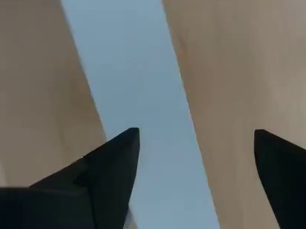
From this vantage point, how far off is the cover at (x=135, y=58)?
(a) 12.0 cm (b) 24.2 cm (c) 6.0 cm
(a)

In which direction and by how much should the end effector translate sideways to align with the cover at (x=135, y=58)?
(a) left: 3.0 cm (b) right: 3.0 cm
(a)

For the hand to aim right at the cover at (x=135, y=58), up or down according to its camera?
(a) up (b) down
(a)

